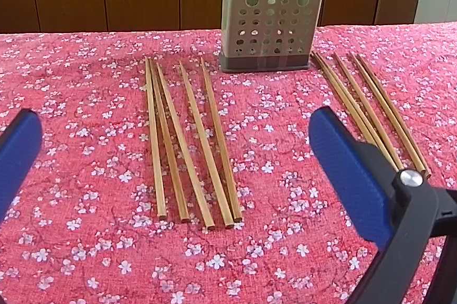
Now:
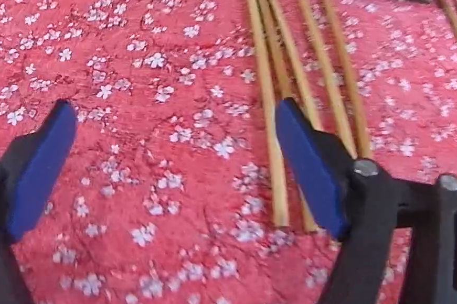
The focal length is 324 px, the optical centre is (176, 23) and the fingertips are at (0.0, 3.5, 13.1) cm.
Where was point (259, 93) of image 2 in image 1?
[149, 146]
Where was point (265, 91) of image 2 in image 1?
[153, 145]
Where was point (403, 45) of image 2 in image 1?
[272, 103]
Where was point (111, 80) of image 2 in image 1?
[55, 145]
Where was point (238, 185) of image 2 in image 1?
[134, 196]
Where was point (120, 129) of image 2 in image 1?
[61, 170]
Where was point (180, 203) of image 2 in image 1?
[96, 207]
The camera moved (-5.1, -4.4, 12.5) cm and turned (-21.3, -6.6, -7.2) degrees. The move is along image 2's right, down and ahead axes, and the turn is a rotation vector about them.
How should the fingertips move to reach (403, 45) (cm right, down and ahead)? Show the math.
Match in image 1: (272, 103)
Lens distortion: too large to triangulate
Depth by eye: about 23.6 cm
Right of the camera: about 20.2 cm
Down from the camera: about 2.0 cm
From the fingertips = (right, down, depth) - fingertips = (20.2, 2.0, 23.6) - (0.0, 3.5, 13.1) = (20.2, -1.5, 10.5) cm
Between the fingers? no
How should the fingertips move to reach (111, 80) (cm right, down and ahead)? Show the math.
Match in image 1: (55, 145)
Lens distortion: too large to triangulate
Depth by eye: about 20.6 cm
Right of the camera: about -4.3 cm
Down from the camera: about 3.8 cm
From the fingertips = (right, down, depth) - fingertips = (-4.3, 3.8, 20.6) - (0.0, 3.5, 13.1) = (-4.3, 0.3, 7.5) cm
Between the fingers? no
